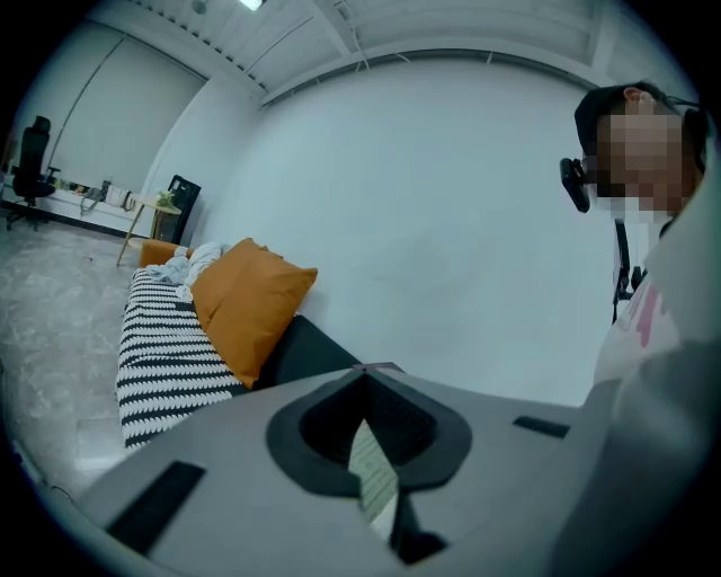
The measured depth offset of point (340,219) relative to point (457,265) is 0.214 m.
